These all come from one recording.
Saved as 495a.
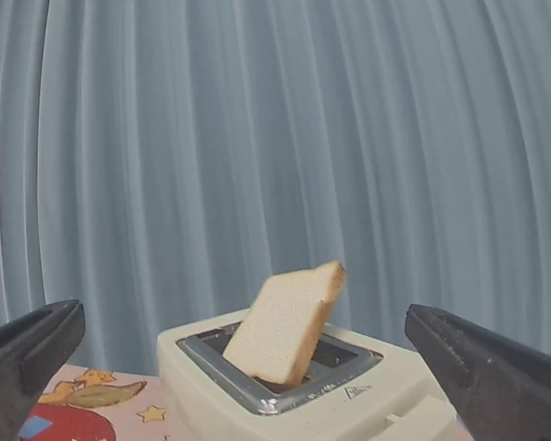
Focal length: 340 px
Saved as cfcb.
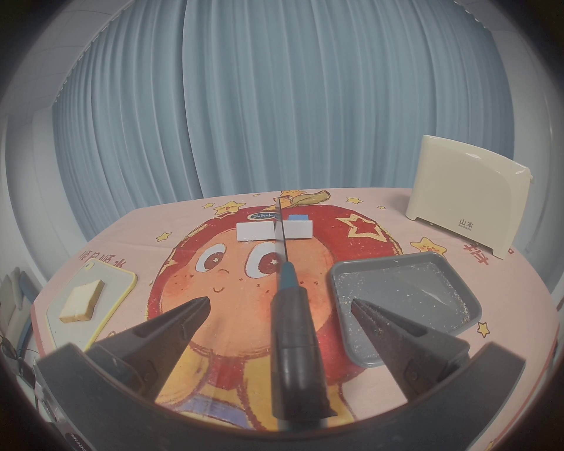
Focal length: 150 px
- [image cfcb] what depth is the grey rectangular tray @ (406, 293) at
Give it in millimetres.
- Around 116 mm
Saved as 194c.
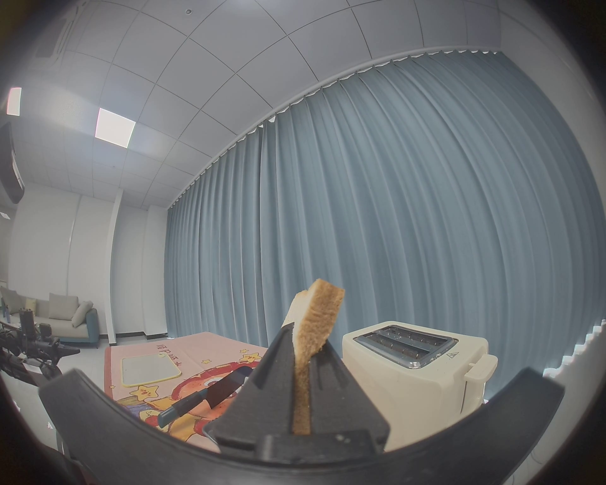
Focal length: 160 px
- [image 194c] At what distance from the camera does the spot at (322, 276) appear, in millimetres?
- Around 1049 mm
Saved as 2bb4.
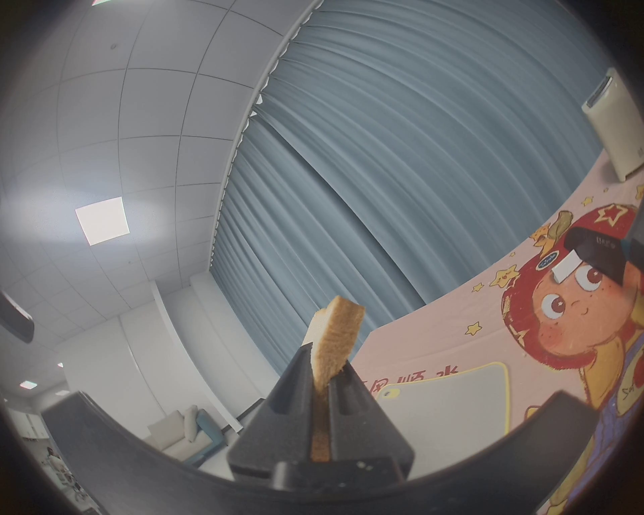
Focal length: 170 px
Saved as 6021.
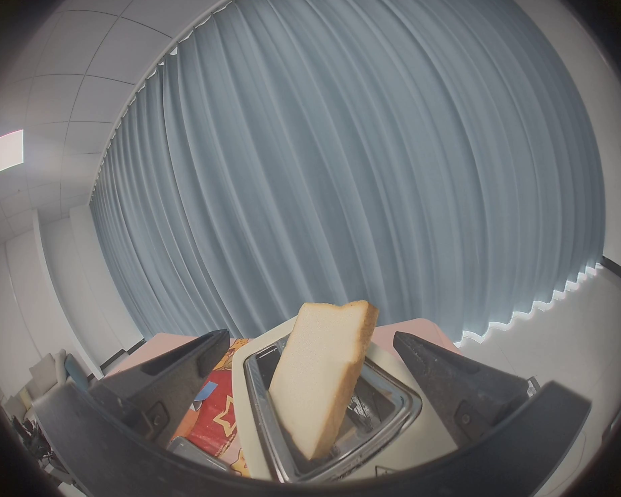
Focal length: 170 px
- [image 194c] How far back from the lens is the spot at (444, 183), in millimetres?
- Around 736 mm
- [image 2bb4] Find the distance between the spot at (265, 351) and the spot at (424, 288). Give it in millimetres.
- Around 2854 mm
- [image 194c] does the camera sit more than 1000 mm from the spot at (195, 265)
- Yes
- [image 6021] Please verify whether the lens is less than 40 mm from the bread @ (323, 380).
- No
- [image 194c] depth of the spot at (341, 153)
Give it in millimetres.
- Around 1083 mm
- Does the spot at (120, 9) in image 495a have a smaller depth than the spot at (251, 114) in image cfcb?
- No
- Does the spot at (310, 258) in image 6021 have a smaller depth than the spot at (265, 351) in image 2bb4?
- Yes
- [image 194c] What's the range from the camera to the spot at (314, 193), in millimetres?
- Around 1173 mm
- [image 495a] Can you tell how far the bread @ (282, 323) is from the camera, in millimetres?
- Around 239 mm
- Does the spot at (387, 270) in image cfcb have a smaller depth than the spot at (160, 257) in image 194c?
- Yes
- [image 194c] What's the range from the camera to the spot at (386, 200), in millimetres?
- Around 903 mm
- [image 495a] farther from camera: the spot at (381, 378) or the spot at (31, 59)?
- The spot at (31, 59)
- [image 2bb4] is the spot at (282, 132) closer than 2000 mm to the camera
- Yes
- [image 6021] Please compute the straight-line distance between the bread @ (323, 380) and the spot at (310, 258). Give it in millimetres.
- Around 797 mm
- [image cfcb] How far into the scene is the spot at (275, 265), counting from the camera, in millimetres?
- Around 185 mm
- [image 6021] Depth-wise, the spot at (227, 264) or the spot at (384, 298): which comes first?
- The spot at (384, 298)
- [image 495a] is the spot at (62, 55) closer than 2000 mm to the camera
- Yes
